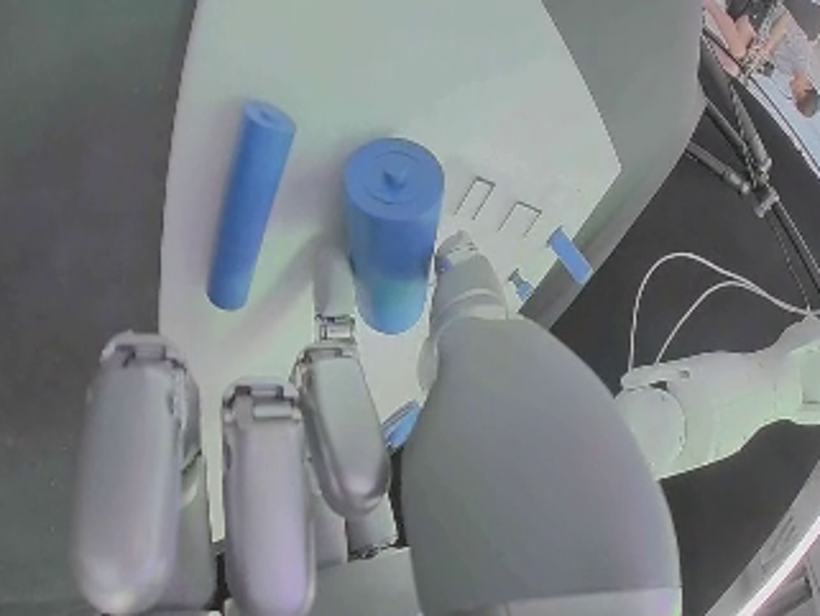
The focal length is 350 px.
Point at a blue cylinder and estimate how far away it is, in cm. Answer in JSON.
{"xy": [266, 136], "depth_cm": 7.3}
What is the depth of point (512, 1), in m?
0.10
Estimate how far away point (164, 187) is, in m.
0.08
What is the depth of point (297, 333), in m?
0.16
